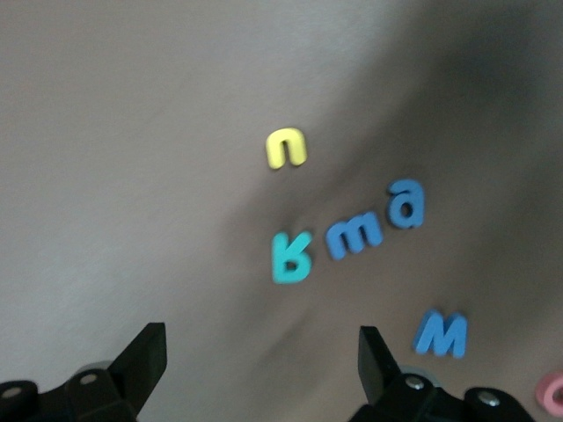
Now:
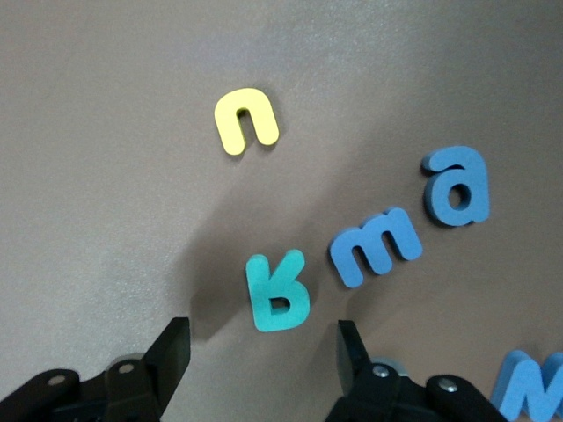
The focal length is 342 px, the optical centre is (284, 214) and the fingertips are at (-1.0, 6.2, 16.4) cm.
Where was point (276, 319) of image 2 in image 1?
[287, 275]
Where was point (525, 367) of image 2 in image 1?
[434, 319]
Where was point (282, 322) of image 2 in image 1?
[291, 277]
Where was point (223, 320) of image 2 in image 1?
[251, 272]
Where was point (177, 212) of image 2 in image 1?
[233, 198]
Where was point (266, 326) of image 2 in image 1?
[280, 280]
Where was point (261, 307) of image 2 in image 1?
[278, 266]
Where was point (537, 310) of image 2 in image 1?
[445, 285]
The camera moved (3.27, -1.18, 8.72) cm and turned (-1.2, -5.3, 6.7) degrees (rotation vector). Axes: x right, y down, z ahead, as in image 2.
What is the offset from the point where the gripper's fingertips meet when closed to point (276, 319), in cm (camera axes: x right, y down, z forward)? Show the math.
Same point in image 1: (287, 275)
Lens distortion: small
With the camera's turn undone = (287, 275) rotated by (1.2, 5.3, -6.7) degrees = (325, 265)
Disparity in y = 265 - 319 = -54 px
Pixels from centre = 265 - 214 = 51 px
Depth = (focal length × move down - pixels from centre × move ahead) / disparity = (342 × (-1.18) - 51 × 8.72) / (-54) = (-403.56 - 444.72) / (-54) = -848.28 / (-54) = 15.7 cm
Right of the camera = (x - centre x) × depth / focal length = (276 - 284) × 15.7 / 342 = -0.4 cm
Down from the camera = (y - centre y) × depth / focal length = (319 - 214) × 15.7 / 342 = 4.8 cm
From the fingertips = (right, down, depth) - fingertips = (-0.4, 4.8, 15.7) - (-1.0, 6.2, 16.4) = (0.6, -1.4, -0.7) cm
Between the fingers? maybe
